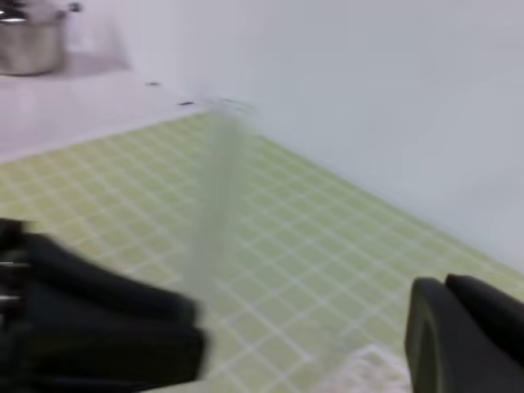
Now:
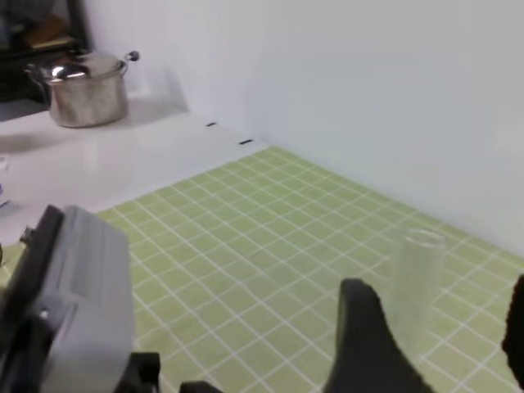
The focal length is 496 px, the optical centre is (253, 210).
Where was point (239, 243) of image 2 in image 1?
[167, 195]
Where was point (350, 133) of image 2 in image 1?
[285, 98]
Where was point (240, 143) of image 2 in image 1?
[179, 104]
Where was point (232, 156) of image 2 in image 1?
[170, 115]
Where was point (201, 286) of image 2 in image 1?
[125, 232]
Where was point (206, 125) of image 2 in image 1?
[147, 84]
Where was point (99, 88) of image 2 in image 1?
[36, 37]
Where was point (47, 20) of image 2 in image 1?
out of view
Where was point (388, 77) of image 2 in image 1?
[321, 45]
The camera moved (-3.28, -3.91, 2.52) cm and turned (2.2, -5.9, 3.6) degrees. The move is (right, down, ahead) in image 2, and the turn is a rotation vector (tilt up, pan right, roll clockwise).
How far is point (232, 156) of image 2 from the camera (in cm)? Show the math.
Same point in image 1: (170, 115)
Lens distortion: small
With the camera's turn undone = (170, 115) rotated by (-2.2, 5.9, -3.6) degrees = (217, 139)
Shift in y = 139 - 156 = -17 px
Pixels from centre = 139 - 210 = -71 px
Depth = (focal length * move down - pixels from centre * move ahead) / shift = (496 * (-3.91) - (-71) * 2.52) / (-17) = (-1939.36 - (-178.92)) / (-17) = -1760.44 / (-17) = 103.6 cm
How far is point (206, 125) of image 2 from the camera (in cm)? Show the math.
Same point in image 1: (147, 84)
Lens distortion: small
With the camera's turn undone = (147, 84) rotated by (-2.2, 5.9, -3.6) degrees = (193, 111)
Shift in y = 111 - 125 = -14 px
Pixels from centre = 111 - 210 = -99 px
Depth = (focal length * move down - pixels from centre * move ahead) / shift = (496 * (-3.91) - (-99) * 2.52) / (-14) = (-1939.36 - (-249.48)) / (-14) = -1689.88 / (-14) = 120.7 cm
